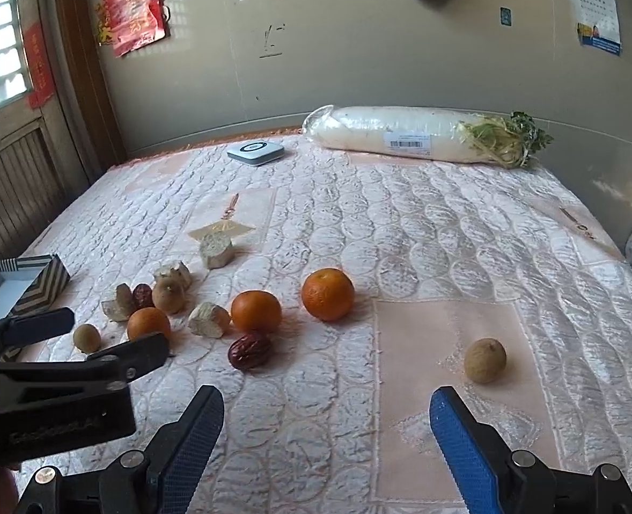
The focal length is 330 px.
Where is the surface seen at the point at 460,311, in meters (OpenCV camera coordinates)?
(0.097, 0.034, 0.204)

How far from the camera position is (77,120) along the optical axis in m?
0.640

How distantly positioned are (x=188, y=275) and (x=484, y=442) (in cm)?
25.1

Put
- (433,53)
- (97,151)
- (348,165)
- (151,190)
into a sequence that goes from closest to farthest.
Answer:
(348,165) < (151,190) < (433,53) < (97,151)

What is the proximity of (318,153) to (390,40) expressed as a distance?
1.373ft

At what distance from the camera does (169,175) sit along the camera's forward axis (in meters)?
0.501

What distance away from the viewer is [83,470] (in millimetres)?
133

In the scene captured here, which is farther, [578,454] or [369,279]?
[369,279]

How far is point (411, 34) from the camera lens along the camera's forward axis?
614mm

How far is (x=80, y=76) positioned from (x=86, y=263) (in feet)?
2.152

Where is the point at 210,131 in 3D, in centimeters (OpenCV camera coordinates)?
(-27.1, -33.3, 79.0)

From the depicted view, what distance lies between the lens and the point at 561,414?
130 mm

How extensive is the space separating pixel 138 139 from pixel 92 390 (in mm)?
914

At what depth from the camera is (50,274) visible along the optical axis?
0.270 meters

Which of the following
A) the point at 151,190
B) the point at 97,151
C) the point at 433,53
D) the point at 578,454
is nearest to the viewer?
the point at 578,454

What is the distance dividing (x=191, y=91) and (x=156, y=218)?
1.710 feet

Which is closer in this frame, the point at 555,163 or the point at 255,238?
the point at 255,238

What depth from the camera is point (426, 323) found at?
20.0 cm

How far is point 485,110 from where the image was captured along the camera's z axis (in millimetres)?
698

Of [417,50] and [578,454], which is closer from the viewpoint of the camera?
[578,454]

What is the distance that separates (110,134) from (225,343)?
847 mm

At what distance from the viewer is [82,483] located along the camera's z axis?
53 millimetres

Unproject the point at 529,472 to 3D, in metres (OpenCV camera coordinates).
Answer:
(0.053, 0.050, 0.055)
